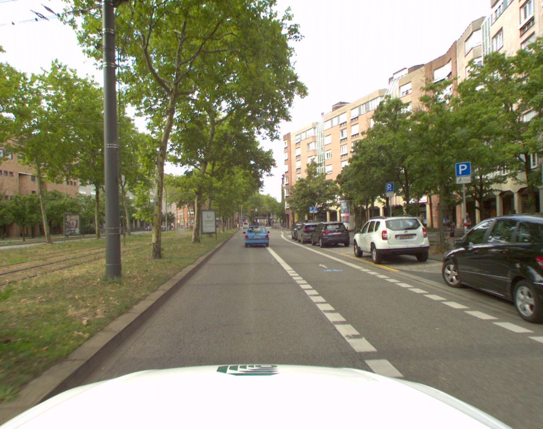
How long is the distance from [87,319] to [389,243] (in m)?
10.3

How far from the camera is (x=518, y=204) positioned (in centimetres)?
3132

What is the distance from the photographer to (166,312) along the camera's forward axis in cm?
621

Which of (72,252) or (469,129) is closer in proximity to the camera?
(469,129)

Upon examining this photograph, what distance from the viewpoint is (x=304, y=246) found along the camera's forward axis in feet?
78.1

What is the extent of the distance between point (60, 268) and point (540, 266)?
43.6 ft

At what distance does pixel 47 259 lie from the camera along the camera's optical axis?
16.8 meters

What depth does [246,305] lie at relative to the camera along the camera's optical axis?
6787mm

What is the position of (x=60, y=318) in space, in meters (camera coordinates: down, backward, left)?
(1.41, -4.79, 2.90)

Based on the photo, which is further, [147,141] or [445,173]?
[445,173]

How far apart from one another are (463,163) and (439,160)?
0.98m

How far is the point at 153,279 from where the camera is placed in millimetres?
8608

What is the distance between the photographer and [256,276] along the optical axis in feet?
34.6

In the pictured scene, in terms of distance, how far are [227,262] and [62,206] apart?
4380 cm

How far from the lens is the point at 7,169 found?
63.6 m

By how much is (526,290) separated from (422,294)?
2.19m

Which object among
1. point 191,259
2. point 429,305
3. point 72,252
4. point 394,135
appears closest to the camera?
point 429,305

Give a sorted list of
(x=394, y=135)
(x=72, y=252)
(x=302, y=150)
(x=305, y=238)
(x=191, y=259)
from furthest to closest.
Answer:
(x=302, y=150) → (x=305, y=238) → (x=72, y=252) → (x=394, y=135) → (x=191, y=259)

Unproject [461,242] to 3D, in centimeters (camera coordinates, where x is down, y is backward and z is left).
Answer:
(58, -799, -389)

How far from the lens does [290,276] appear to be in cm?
1062

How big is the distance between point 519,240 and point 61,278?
34.6ft

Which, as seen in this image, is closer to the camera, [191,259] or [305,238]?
[191,259]

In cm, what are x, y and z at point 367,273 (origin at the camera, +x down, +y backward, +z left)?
(173, -1118, -278)
